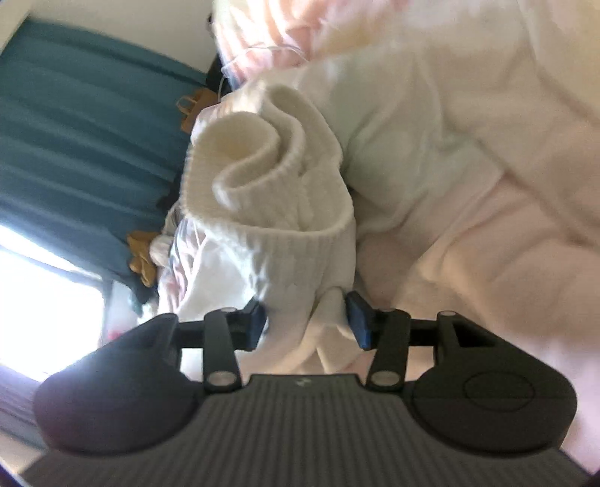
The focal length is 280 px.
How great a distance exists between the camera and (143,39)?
125.8 cm

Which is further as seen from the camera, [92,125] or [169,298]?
[92,125]

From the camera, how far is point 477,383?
0.161ft

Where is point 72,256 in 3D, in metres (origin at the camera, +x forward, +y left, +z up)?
(1.167, 1.315, -0.138)

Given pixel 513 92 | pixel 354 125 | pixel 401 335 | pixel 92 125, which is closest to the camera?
pixel 401 335

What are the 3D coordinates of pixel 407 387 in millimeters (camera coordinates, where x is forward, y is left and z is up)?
(55, -24, -37)

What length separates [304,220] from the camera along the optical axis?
119mm

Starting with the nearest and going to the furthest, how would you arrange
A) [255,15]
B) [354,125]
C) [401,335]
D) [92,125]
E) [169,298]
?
[401,335] → [354,125] → [255,15] → [169,298] → [92,125]

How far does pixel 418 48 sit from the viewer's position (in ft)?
0.445

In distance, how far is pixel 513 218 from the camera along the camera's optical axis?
9.5 centimetres

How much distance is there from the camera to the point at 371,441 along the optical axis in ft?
0.129

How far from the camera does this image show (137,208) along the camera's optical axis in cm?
144.1

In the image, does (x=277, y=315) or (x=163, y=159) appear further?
(x=163, y=159)

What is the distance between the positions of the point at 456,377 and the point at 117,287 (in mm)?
1895

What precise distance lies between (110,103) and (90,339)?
5.125 feet

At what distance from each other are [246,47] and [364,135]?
1.361 feet

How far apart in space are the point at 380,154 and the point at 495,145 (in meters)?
0.068

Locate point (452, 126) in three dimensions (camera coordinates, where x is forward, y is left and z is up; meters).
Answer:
(0.121, -0.075, 0.054)

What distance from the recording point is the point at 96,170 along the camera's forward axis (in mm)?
1287

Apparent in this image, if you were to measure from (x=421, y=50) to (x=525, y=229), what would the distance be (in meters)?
0.121

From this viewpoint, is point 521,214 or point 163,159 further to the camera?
point 163,159

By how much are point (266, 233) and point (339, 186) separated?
42 mm

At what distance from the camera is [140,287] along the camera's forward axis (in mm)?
1221
